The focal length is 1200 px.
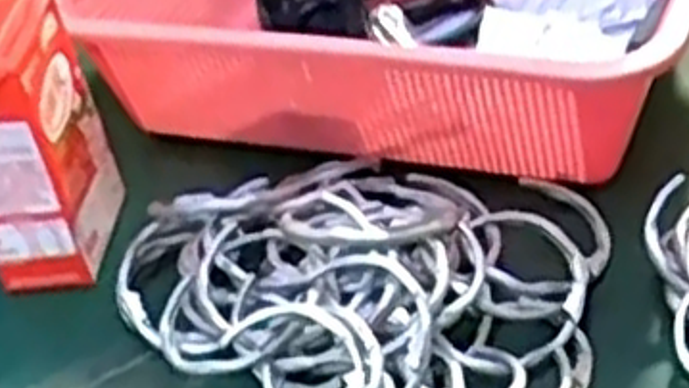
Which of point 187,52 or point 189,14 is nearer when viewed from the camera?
point 187,52

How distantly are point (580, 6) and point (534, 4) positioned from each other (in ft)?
0.110

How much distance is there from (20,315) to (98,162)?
2.95 inches

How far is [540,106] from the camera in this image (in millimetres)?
482

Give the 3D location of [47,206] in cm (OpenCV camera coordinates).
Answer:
(-12.0, 0.5, 49.2)

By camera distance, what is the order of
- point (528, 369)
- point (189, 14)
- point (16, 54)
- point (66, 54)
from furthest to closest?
point (189, 14) > point (66, 54) > point (16, 54) > point (528, 369)

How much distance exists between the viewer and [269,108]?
538mm

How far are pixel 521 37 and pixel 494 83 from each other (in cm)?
9.6

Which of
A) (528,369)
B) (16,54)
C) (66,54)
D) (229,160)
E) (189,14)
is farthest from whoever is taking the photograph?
(189,14)

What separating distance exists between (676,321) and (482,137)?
0.122 meters

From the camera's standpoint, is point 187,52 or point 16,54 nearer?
point 16,54

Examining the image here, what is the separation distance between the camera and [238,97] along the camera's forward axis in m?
0.538

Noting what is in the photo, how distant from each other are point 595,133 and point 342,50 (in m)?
0.108

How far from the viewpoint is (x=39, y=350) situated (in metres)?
0.493

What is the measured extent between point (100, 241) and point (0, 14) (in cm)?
10.6

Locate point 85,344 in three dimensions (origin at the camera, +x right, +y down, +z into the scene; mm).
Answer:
(-103, 60, 489)

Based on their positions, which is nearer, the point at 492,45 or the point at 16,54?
the point at 16,54

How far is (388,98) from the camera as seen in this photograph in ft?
1.653

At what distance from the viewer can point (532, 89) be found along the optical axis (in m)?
0.467

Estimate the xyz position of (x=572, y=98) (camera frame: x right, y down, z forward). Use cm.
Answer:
(9.0, -3.8, 46.9)

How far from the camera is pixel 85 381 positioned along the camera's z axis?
473mm

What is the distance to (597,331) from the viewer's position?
1.464 feet

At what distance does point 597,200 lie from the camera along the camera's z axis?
1.654 feet
